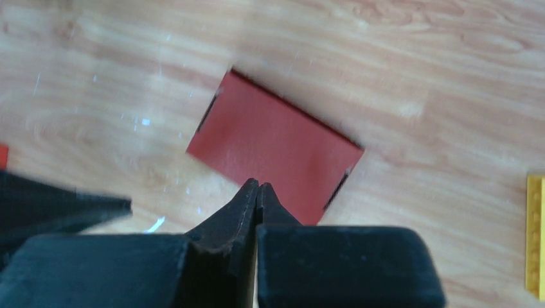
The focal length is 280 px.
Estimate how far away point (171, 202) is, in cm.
27.3
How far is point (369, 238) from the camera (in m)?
0.034
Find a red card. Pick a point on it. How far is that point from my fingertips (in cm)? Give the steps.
Where the fingertips would meet: at (258, 185), depth ≈ 14.9 cm
Red card: at (258, 140), depth ≈ 23.4 cm
Ahead = object depth − fingertip depth = 23.4 − 14.9 = 8.5 cm
Right of the fingertips ≈ -0.4 cm
Down from the fingertips ≈ -2.8 cm
Total distance = √(ahead² + right² + down²) = √(8.5² + (-0.4)² + (-2.8)²) = 9.0 cm
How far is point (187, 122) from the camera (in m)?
0.262
